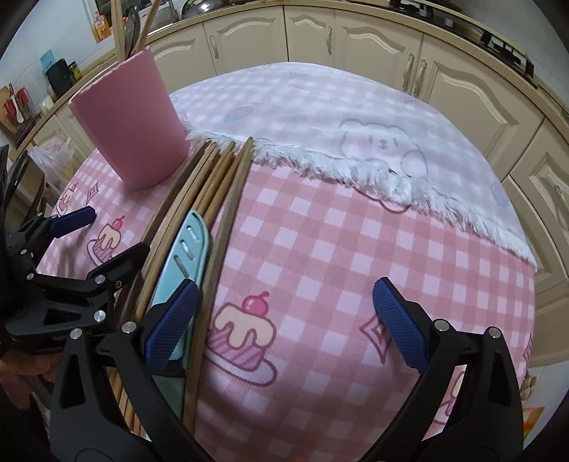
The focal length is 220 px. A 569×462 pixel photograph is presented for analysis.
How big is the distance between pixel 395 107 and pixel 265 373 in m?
0.260

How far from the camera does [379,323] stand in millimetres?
102

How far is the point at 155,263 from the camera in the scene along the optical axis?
0.123m

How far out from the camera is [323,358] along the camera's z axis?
0.316ft

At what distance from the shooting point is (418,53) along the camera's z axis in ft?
1.374

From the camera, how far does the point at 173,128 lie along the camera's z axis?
15.8 centimetres

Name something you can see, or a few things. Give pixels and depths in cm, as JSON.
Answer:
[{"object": "chopsticks", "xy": [217, 185], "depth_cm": 15.8}, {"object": "white fringed blanket", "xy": [355, 120], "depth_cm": 18.3}]

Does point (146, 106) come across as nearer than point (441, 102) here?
Yes

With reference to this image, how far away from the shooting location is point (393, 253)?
0.122 meters

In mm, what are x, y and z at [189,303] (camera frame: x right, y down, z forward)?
(-49, 43, 97)

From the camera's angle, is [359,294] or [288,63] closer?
[359,294]

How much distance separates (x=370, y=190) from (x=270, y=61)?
1224 millimetres

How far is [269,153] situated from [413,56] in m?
0.655

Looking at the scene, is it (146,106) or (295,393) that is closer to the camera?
(295,393)

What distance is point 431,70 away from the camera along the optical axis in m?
0.422

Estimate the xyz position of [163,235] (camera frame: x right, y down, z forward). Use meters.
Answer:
(-0.086, 0.012, 0.137)

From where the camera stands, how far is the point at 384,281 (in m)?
0.101

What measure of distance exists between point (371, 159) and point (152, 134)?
172mm
